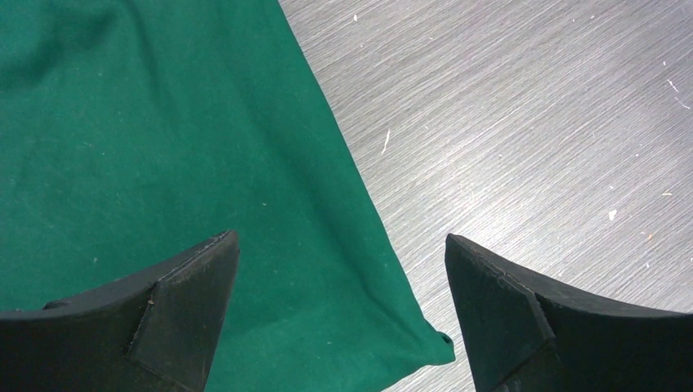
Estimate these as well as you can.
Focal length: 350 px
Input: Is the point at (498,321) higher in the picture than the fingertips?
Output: no
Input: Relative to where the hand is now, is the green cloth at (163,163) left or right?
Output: left
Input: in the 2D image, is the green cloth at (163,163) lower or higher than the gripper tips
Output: higher
